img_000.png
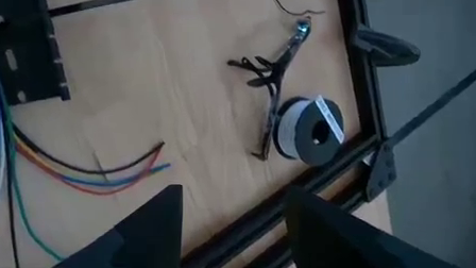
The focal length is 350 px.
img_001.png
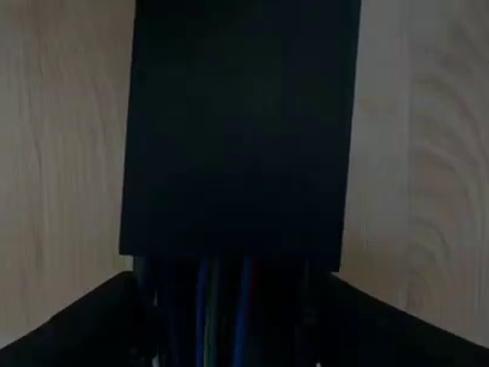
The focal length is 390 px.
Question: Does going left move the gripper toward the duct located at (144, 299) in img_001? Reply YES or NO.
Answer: YES

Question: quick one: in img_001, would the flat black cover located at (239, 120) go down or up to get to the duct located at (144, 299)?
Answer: Down

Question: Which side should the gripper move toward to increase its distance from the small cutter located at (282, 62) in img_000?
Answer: Left

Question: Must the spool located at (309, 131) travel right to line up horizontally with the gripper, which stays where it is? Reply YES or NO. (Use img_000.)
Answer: NO

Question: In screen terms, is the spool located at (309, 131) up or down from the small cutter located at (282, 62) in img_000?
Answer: Down

